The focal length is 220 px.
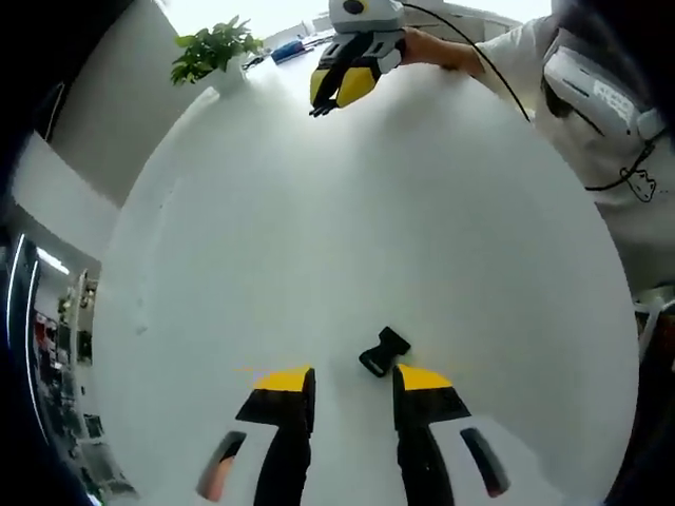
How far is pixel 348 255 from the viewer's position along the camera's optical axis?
0.169m

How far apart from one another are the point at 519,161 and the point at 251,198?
29.3 cm

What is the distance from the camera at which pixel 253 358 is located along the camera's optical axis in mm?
158

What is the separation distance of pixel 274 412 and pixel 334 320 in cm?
9.1

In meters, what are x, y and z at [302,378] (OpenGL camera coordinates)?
(-0.021, -0.051, -0.089)

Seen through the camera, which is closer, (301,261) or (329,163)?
(301,261)

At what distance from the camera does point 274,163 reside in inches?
9.57

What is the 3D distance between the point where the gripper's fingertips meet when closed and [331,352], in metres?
0.025

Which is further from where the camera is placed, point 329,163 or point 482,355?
point 329,163

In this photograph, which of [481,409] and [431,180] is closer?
[481,409]

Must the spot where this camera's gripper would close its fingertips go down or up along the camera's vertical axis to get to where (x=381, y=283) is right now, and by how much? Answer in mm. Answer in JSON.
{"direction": "up", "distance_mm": 38}

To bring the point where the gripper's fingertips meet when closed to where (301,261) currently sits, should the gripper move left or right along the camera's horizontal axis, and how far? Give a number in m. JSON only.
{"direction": "left", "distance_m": 0.036}

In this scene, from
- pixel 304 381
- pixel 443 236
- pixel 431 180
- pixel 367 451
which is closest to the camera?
pixel 304 381

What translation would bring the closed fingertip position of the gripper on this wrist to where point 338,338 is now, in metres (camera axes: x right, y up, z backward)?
(-0.004, 0.000, -0.023)

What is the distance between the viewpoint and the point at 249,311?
0.575ft

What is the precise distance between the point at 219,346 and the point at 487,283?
226 mm

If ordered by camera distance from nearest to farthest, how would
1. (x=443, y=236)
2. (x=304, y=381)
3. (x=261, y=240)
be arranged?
(x=304, y=381)
(x=443, y=236)
(x=261, y=240)

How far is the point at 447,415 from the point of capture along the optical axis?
6.3cm

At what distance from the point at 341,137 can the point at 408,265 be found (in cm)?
17.3

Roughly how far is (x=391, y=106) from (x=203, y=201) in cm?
29.3

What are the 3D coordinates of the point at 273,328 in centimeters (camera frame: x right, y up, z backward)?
(-5.8, -4.9, -16.3)

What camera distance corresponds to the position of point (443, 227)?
0.514 ft

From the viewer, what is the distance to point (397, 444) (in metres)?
0.109

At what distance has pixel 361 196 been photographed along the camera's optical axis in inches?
7.36

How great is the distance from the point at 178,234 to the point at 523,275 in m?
0.404

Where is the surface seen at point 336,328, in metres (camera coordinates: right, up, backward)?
(-0.008, -0.044, -0.151)

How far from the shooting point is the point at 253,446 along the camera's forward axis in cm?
4.6
